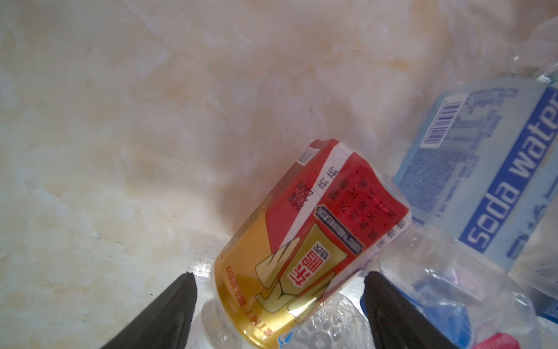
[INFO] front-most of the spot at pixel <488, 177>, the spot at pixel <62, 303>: spot at pixel <488, 177>
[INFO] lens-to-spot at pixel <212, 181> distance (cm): 13.9
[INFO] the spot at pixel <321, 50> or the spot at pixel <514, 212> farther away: spot at pixel <321, 50>
